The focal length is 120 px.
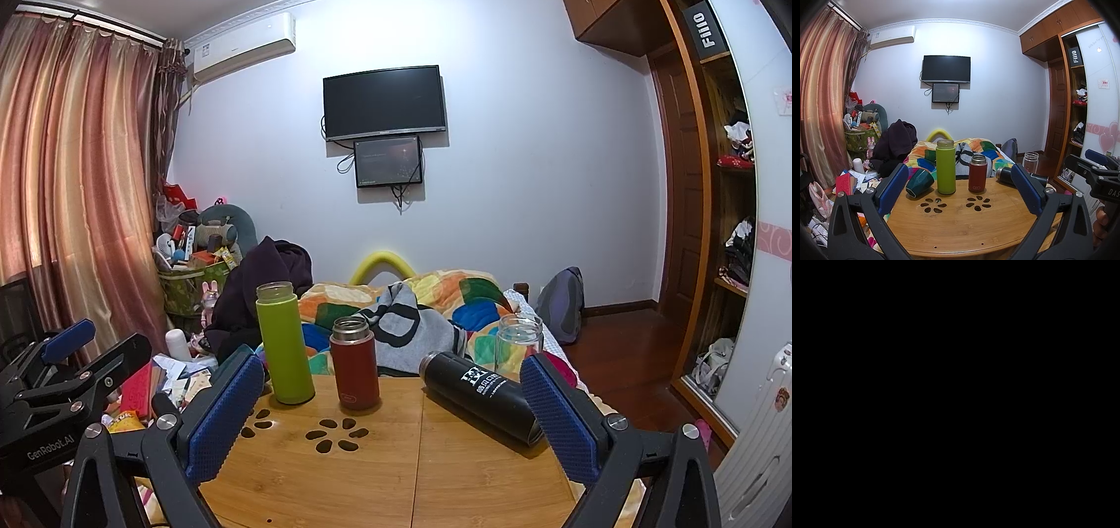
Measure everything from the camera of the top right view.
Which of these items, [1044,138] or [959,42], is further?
[1044,138]

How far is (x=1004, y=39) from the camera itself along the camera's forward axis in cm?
177.4

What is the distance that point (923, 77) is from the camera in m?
1.68

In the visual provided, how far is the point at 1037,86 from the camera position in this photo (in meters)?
2.03

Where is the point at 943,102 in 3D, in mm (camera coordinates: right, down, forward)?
(-247, -401, 1800)

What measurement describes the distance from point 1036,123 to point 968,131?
1430mm

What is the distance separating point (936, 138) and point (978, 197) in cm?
161.3

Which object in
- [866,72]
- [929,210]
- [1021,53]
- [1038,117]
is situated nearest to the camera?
[929,210]

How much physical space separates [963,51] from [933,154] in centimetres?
170.2

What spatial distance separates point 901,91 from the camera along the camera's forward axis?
172.3 centimetres

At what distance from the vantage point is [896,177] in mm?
88

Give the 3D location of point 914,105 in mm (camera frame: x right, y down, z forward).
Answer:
(-706, -364, 1796)

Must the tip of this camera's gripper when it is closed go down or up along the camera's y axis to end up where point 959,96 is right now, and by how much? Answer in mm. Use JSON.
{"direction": "up", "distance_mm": 551}

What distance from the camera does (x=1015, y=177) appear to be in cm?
10.0

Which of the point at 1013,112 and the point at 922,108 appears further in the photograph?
the point at 1013,112

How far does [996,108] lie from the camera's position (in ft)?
6.50

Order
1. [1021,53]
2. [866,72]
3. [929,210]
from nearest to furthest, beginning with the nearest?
1. [929,210]
2. [866,72]
3. [1021,53]

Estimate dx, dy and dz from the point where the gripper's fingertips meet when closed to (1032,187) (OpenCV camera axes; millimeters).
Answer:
(54, 9, -58)

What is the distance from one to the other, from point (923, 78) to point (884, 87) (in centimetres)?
68.6

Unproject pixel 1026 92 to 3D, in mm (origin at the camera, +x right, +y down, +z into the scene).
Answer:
(1259, -695, 2018)

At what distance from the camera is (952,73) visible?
5.665 feet

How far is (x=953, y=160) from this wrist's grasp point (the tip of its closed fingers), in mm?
254

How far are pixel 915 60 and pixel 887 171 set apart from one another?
1.71 metres

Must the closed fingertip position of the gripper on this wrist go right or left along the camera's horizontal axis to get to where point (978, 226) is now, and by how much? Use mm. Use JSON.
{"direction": "right", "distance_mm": 44}

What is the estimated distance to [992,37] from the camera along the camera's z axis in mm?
1739

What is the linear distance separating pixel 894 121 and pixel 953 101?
1.00 m

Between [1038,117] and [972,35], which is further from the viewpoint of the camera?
[1038,117]
